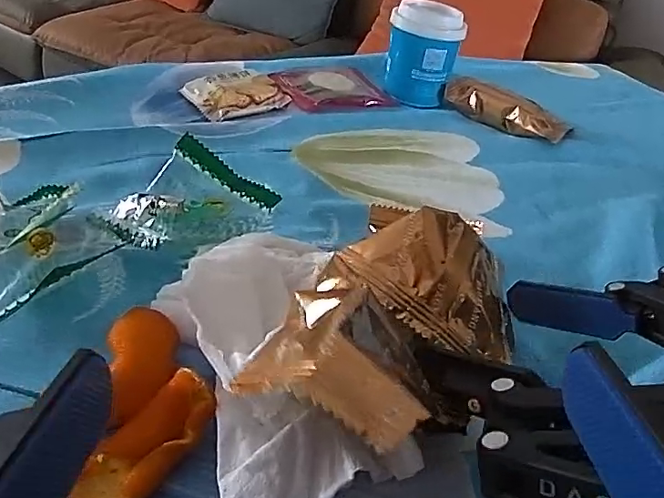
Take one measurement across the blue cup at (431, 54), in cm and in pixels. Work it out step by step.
Actual size ≈ 5.4 cm
Edges: (387, 48), (457, 59)
Size in pixels = √((457 - 387)² + (59 - 48)²) = 71 px
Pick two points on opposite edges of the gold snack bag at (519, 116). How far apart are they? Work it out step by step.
Actual size ≈ 10.5 cm
Edges: (446, 87), (567, 135)
Size in pixels = √((567 - 446)² + (135 - 87)²) = 130 px
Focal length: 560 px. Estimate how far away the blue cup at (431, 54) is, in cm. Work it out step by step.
Depth = focal length · actual size / size in pixels = 560 · 5.4 / 71 = 42.6 cm
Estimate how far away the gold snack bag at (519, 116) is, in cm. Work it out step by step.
Depth = focal length · actual size / size in pixels = 560 · 10.5 / 130 = 45.2 cm
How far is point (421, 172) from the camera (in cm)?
34.1
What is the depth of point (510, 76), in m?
0.531
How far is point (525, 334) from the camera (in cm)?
23.2
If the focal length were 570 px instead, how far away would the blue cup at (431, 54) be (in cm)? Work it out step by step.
Depth = focal length · actual size / size in pixels = 570 · 5.4 / 71 = 43.4 cm
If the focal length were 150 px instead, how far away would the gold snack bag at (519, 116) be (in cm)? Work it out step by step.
Depth = focal length · actual size / size in pixels = 150 · 10.5 / 130 = 12.1 cm
